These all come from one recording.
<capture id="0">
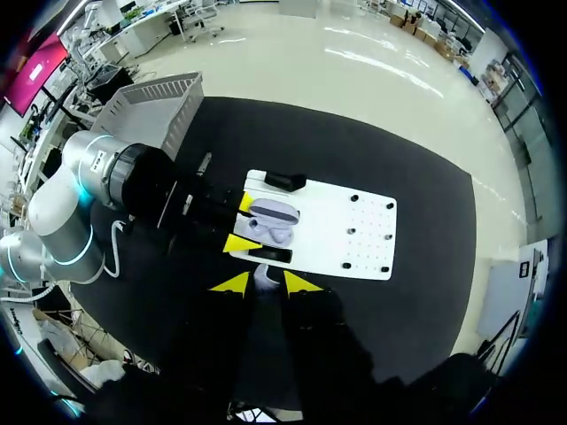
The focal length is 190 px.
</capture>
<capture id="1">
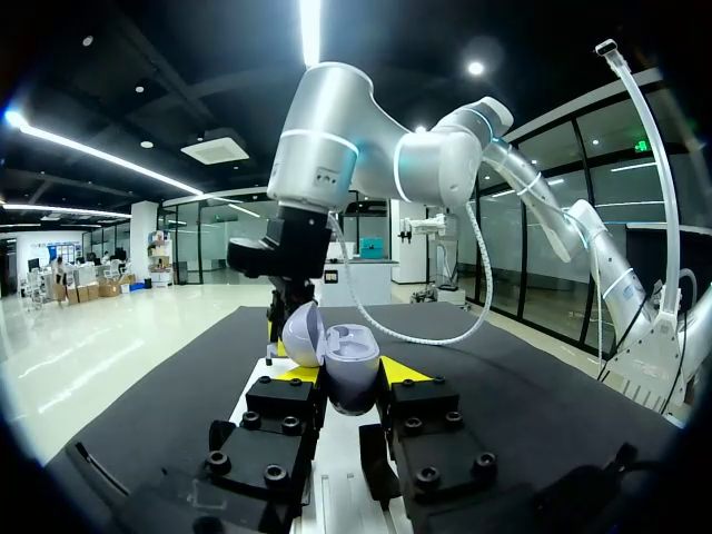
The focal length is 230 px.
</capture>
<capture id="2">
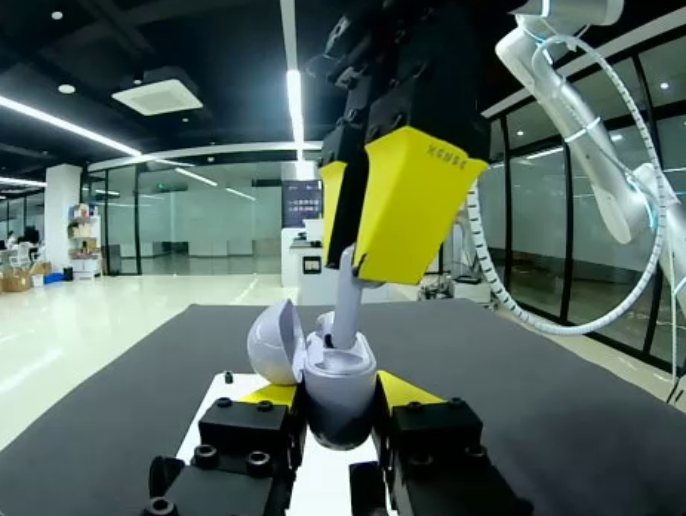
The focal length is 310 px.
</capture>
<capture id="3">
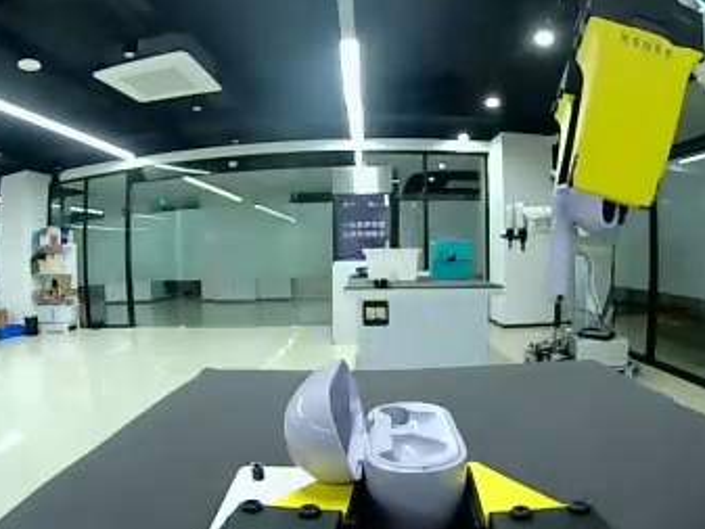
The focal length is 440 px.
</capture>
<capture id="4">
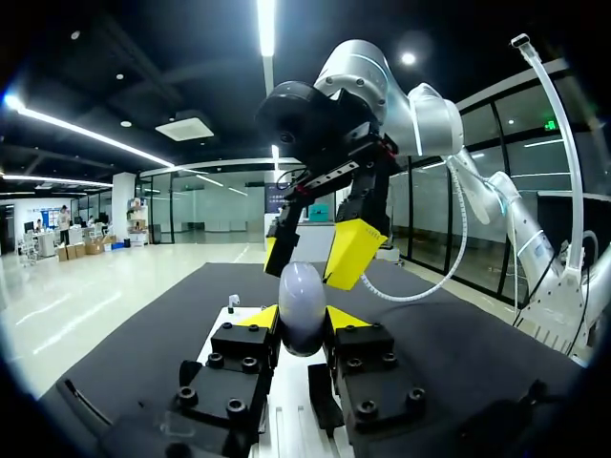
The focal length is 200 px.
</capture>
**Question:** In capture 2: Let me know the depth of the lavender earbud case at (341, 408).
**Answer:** It's about 10 cm away.

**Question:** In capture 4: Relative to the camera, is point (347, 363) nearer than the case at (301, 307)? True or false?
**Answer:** True

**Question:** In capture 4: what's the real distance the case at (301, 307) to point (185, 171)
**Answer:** Best guess: 607 cm.

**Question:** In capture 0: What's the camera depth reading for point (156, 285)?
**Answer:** About 28 cm from the camera.

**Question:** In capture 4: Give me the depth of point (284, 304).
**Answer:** Looks like 10 cm.

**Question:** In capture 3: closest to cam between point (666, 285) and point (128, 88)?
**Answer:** Point (666, 285) is closer to the camera.

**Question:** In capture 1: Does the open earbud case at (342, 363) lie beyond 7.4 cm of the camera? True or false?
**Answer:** True

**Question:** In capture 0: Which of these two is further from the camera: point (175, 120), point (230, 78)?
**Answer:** Point (230, 78) is the farther one.

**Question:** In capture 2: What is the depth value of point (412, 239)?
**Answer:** Its depth is about 8 cm.

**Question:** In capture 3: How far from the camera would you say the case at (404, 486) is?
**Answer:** The camera is 10 cm from the case at (404, 486).

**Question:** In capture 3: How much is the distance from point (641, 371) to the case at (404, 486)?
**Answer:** The distance is about 348 cm.

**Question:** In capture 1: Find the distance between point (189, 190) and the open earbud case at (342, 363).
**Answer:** Somewhere around 601 cm.

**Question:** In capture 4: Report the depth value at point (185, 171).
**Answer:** Around 474 cm.

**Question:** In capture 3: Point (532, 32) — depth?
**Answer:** Somewhere near 296 cm.

